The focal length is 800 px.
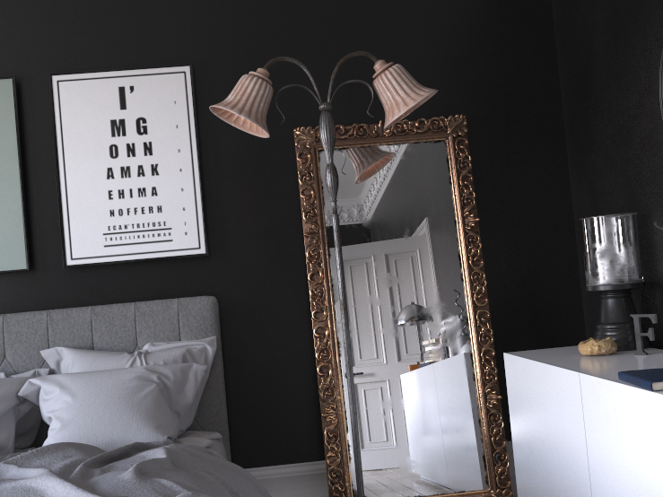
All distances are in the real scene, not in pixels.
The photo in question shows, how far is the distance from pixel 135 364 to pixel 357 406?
120 centimetres

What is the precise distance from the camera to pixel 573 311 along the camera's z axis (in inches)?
181

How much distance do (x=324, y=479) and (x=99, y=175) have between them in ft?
6.85

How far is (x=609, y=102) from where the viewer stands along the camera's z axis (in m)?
4.07

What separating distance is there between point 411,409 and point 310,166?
1.44 m

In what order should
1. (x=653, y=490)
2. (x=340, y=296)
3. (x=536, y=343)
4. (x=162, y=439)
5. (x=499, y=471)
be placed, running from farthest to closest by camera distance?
(x=536, y=343) → (x=499, y=471) → (x=340, y=296) → (x=162, y=439) → (x=653, y=490)

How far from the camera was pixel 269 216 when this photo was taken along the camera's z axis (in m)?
4.46

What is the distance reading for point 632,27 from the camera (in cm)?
378

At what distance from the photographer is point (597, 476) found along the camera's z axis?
3.00 metres

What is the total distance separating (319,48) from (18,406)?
251cm

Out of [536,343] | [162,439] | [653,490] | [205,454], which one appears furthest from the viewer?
[536,343]

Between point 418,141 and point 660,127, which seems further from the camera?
point 418,141

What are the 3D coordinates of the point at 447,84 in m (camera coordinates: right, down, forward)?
(0.66, -0.94, 4.60)

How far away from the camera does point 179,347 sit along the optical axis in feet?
13.7

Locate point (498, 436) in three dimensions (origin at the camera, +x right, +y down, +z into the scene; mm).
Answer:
(897, 1013, 4320)

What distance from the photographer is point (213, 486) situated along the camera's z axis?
2.97 meters

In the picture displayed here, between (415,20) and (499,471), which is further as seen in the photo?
(415,20)

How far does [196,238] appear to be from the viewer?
14.3 feet

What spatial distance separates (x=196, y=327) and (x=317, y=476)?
3.50 feet

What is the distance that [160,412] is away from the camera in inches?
144

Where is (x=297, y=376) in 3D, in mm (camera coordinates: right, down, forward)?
(-191, 714, 4435)

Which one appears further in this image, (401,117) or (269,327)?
(269,327)

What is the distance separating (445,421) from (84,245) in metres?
2.18
